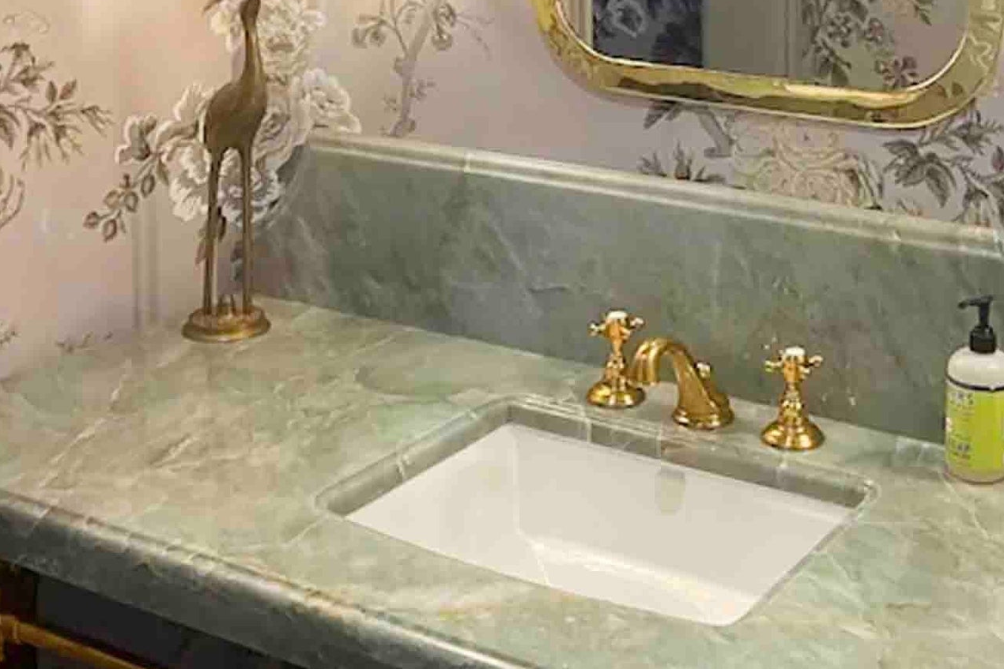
Query: Which of the soap dispenser @ x=979, y=404 and the brass crane statue @ x=217, y=140 is at the greater distance from the camera? Answer in a sentence.
Result: The brass crane statue is the more distant one.
